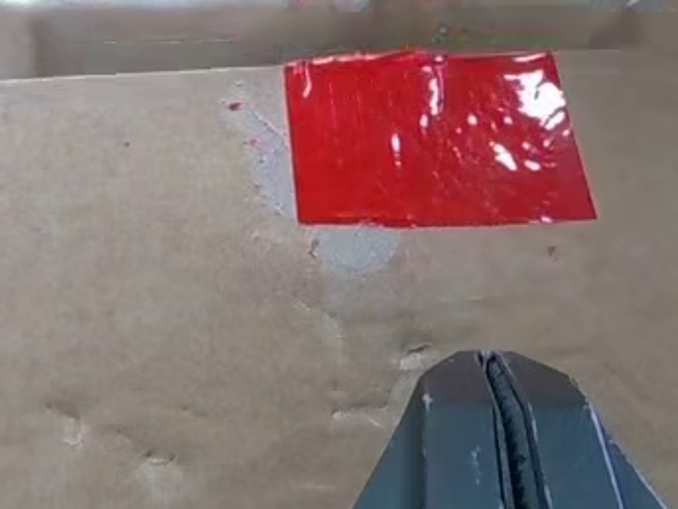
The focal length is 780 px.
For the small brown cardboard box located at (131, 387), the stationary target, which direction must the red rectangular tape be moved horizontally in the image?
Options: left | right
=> left
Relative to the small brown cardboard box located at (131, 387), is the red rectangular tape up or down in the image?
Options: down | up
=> up
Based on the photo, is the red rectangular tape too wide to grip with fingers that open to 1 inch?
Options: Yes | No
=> Yes
